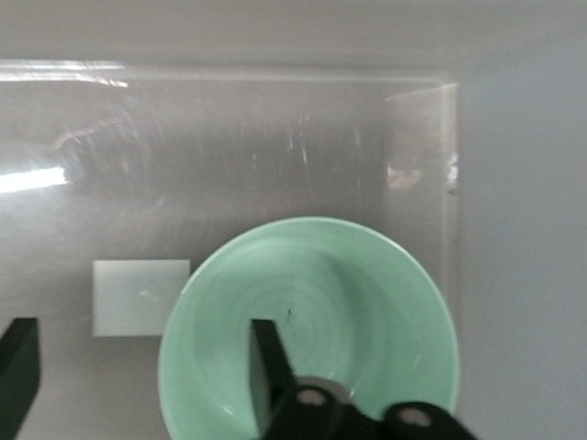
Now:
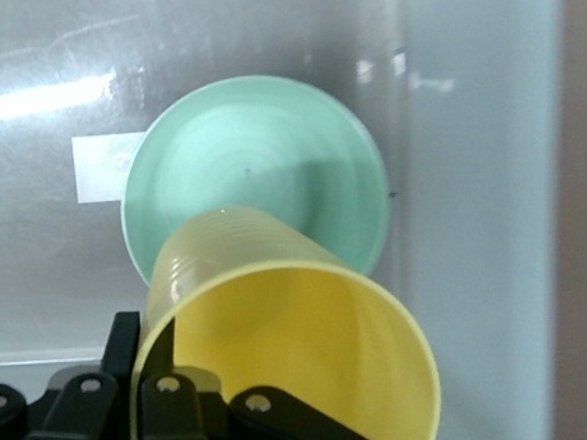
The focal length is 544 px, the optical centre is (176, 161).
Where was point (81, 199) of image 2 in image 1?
[98, 331]
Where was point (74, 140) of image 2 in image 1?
[96, 264]
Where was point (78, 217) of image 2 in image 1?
[93, 353]
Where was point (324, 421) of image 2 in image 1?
on the gripper
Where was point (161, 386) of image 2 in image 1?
on the gripper
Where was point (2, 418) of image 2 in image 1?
on the gripper
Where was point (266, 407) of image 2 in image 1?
on the gripper
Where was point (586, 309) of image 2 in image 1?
out of view
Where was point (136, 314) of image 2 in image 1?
on the gripper
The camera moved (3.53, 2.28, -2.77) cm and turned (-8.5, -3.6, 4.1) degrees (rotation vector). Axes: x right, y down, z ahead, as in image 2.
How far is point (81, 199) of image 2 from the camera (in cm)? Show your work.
In image 1: (98, 331)
Lens distortion: small
Without the rotation = (98, 331) rotated by (8.5, 3.6, -4.1) degrees = (144, 249)
Parallax in x = 144 - 81 = 63 px
Pixels from centre = 144 - 176 = -32 px
Depth = (focal length * move right - pixels from centre * move ahead) / parallax = (544 * 3.53 - (-32) * (-2.77)) / 63 = (1920.32 - 88.64) / 63 = 1831.68 / 63 = 29.1 cm
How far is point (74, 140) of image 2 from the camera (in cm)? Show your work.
In image 1: (96, 264)
Lens distortion: small
Without the rotation = (96, 264) rotated by (8.5, 3.6, -4.1) degrees = (136, 186)
Parallax in x = 136 - 74 = 62 px
Pixels from centre = 136 - 176 = -40 px
Depth = (focal length * move right - pixels from centre * move ahead) / parallax = (544 * 3.53 - (-40) * (-2.77)) / 62 = (1920.32 - 110.8) / 62 = 1809.52 / 62 = 29.2 cm
